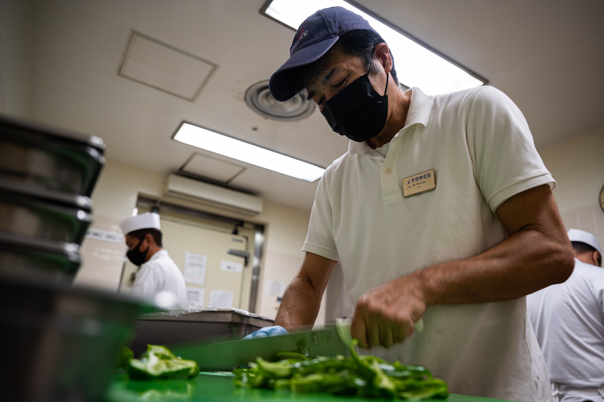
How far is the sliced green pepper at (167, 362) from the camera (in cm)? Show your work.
Opposite edges: (126, 367), (197, 364)
True size ≈ 13.7 cm
Size in the image = √((197 - 126)² + (367 - 364)²) = 71 px
Focal length ≈ 400 px
Depth = focal length × true size / size in the image = 400 × 13.7 / 71 = 77.2 cm
